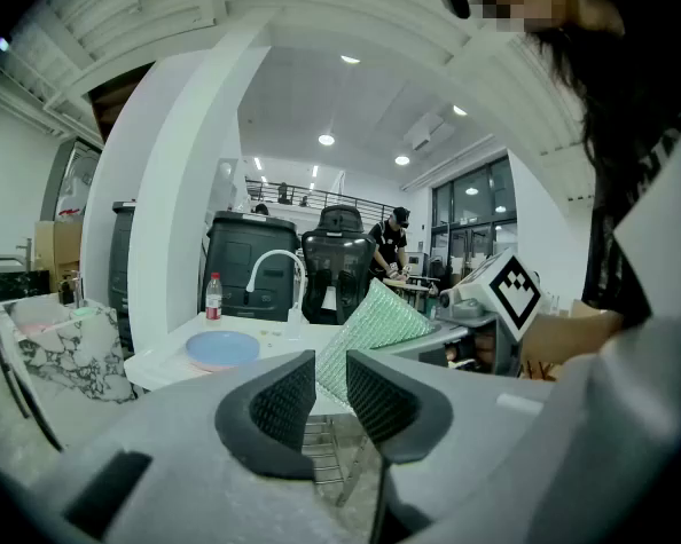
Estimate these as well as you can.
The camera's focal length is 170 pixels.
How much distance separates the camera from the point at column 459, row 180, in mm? Roughly 4911 millimetres.
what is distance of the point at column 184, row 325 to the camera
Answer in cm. Roughly 52.0 centimetres.
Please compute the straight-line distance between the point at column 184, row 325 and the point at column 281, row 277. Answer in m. Roughly 0.593 metres.
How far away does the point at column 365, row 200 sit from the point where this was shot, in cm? Roughly 631.2 centimetres.
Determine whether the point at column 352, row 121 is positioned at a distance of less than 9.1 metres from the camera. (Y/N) Y.
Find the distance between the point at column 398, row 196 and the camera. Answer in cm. Roughly 674.2 centimetres.
